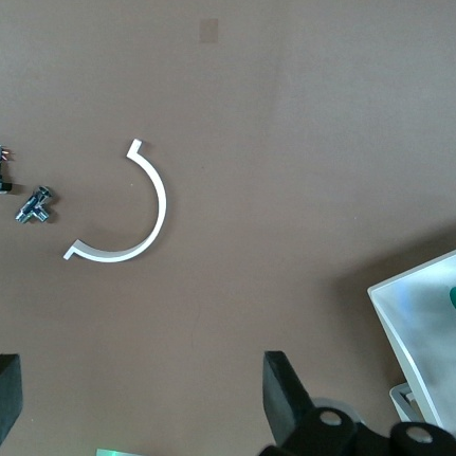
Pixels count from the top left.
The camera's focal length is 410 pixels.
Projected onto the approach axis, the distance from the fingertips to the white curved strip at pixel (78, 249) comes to 41.2 cm.
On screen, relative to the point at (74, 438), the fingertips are higher.
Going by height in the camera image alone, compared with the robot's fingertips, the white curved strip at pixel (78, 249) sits higher.
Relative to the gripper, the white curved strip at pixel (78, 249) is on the left.
